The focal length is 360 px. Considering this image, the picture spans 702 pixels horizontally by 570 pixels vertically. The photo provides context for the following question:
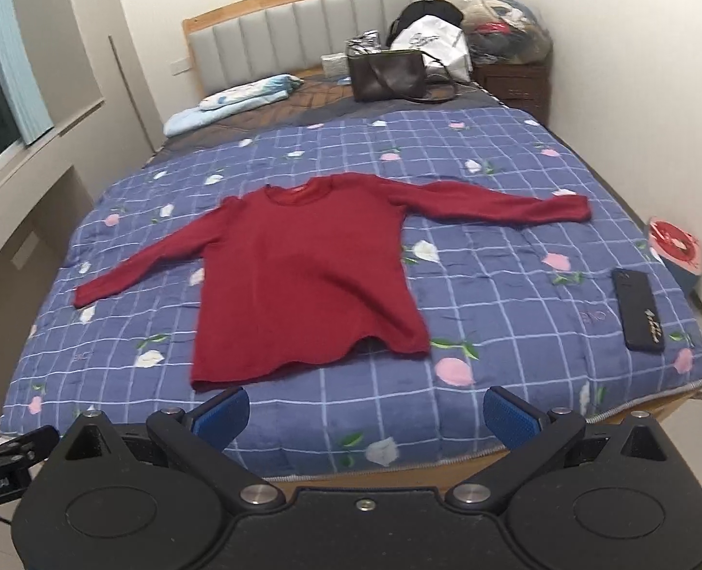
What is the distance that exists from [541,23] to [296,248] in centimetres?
216.4

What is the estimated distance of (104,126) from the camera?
5.088 feet

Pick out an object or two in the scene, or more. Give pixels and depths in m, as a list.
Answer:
- whole black phone [637, 310]: 0.444 m

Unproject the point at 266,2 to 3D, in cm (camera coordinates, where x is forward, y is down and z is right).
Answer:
(156.8, -162.6, -50.2)

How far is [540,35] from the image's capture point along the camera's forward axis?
153.0cm

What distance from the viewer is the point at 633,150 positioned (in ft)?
4.048

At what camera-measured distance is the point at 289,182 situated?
85.9 cm

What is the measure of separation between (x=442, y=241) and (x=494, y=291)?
0.146 meters

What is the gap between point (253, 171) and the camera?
942 millimetres

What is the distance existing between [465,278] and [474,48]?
1830mm

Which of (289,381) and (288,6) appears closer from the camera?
(289,381)

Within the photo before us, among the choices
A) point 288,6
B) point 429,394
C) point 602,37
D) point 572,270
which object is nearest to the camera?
point 429,394

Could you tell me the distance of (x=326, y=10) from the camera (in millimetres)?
1592

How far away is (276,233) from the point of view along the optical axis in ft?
2.347

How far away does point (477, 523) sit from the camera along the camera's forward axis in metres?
0.046

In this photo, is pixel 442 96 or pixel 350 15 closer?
pixel 442 96

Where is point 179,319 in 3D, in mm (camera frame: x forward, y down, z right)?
(604, 60, -312)

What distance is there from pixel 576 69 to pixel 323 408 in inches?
84.81
